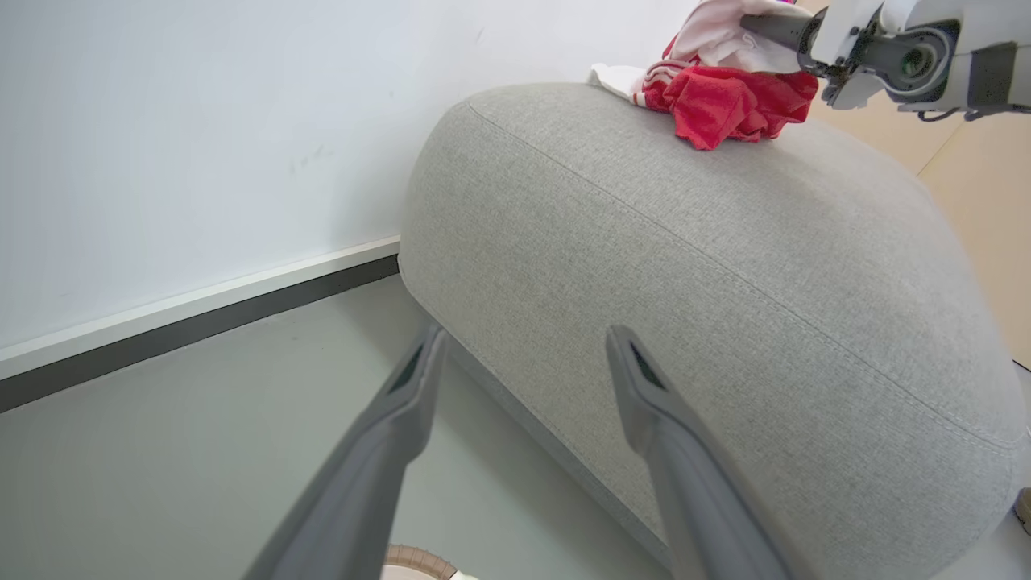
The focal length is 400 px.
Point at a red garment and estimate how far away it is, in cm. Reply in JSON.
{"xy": [731, 103], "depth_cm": 33.2}
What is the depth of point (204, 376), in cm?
44.9
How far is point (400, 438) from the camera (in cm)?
7.8
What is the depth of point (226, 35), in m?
0.33
